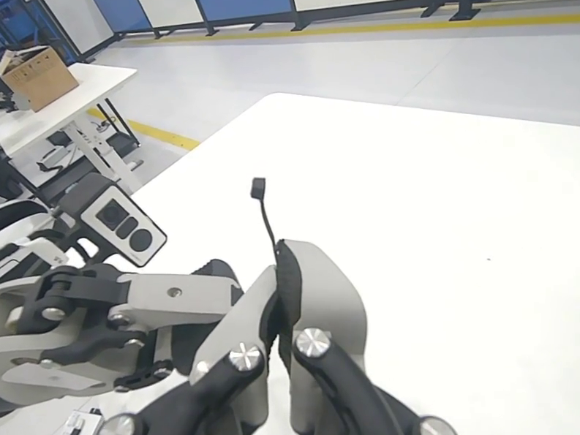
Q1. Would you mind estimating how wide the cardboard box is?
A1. Approx. 0.23 meters

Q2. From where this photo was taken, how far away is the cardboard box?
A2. Approx. 1.31 meters

